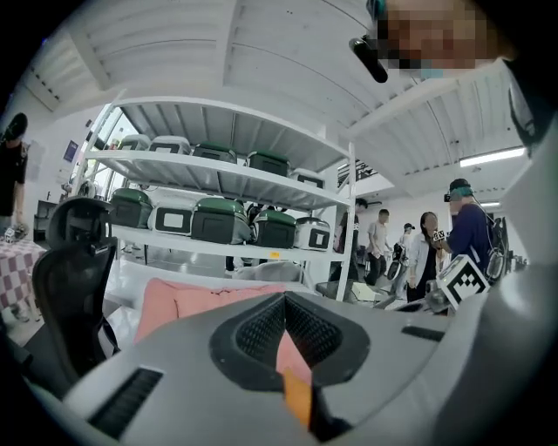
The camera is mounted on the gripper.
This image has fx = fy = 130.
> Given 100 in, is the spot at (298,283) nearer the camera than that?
Yes
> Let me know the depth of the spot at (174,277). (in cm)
It's roughly 89.2 cm from the lens.
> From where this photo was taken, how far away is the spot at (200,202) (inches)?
26.6 in.
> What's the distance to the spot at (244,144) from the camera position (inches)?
Maybe 41.4 in.
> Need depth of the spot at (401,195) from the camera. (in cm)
I'd say 305.8 cm.
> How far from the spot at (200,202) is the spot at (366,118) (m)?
About 2.275 m apart.
